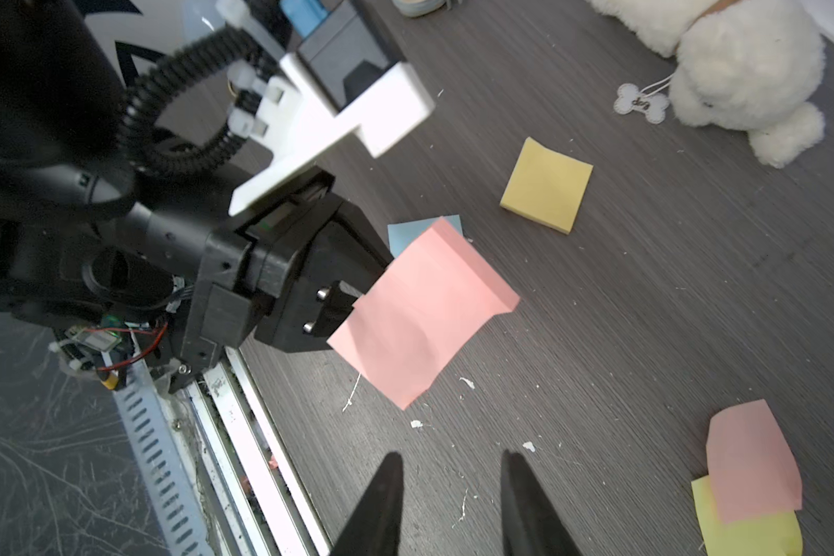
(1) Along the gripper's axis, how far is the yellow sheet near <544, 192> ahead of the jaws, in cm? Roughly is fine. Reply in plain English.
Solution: Along the gripper's pointing direction, the yellow sheet near <544, 192> lies ahead of the fingertips by 30 centimeters.
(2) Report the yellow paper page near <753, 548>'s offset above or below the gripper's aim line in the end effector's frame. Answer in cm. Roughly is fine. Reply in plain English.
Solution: The gripper's vertical error to the yellow paper page near <753, 548>, expressed in its own frame, is 22 centimeters down.
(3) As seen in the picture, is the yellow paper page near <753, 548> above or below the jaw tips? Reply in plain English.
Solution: In the picture, the yellow paper page near <753, 548> is below the jaw tips.
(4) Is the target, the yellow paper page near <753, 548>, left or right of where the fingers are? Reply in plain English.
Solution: In the photo, the yellow paper page near <753, 548> is found to the right of the gripper.
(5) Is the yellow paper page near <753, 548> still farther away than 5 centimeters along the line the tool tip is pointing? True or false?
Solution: True
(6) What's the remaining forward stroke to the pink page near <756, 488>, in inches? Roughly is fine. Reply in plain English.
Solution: Projected onto the approach axis, the distance from the fingertips to the pink page near <756, 488> comes to 4 inches.
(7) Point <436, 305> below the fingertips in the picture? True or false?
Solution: False.
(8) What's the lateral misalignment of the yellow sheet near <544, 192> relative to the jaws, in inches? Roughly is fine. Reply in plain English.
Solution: The lateral offset of the yellow sheet near <544, 192> from the gripper fingertips is 3 inches right.
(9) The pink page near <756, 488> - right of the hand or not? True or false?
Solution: True
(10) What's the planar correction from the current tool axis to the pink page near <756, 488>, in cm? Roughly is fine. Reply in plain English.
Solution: In the gripper's frame, pointing the fingers straight at the pink page near <756, 488> calls for a shift of 23 centimeters right and 18 centimeters down.
